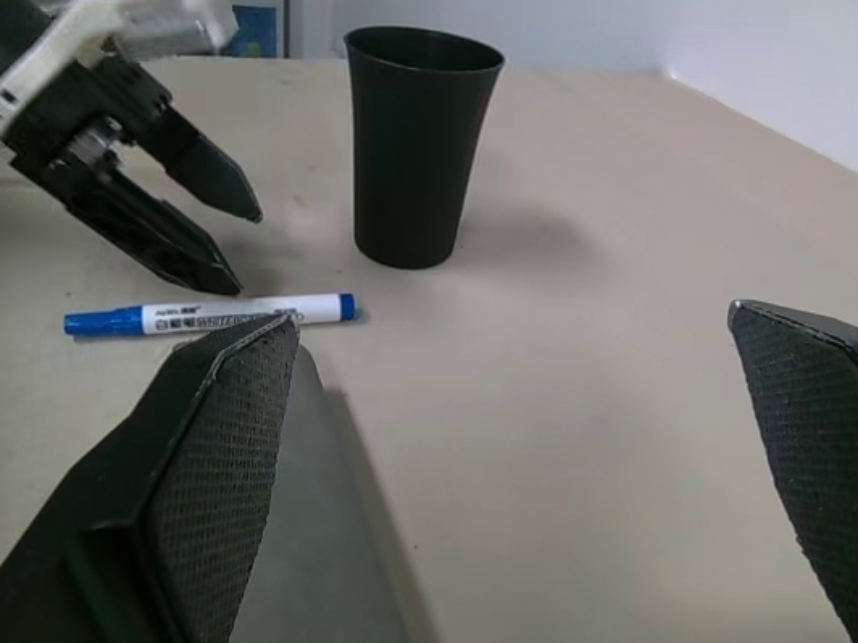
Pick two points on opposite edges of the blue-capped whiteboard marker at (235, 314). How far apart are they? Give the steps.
Physical size: about 12.1 cm
Edges: (64, 325), (356, 307)
Apparent size = sqrt((356 - 64)^2 + (325 - 307)^2) = 293 px
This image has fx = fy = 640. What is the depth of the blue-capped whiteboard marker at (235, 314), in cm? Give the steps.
Depth = focal length * physical size / apparent size = 640 * 12.1 / 293 = 26.4 cm
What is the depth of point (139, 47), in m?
0.253
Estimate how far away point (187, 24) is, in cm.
24.7
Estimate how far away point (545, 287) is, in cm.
34.2
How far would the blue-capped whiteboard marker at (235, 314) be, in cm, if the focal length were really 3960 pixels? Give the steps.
Depth = focal length * physical size / apparent size = 3960 * 12.1 / 293 = 163.5 cm
